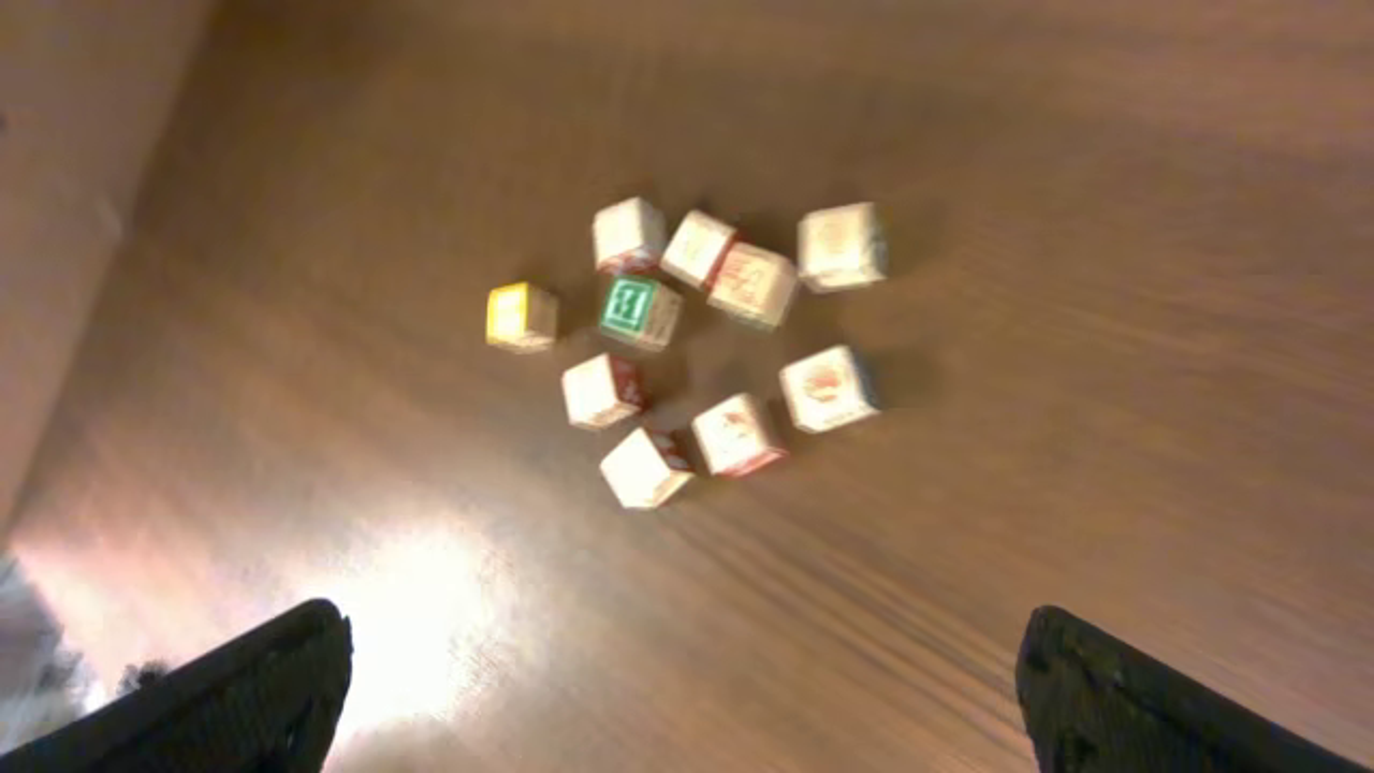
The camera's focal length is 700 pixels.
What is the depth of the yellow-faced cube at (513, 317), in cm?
42.4
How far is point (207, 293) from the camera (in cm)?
65.5
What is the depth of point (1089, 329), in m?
0.302
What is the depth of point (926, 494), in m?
0.321
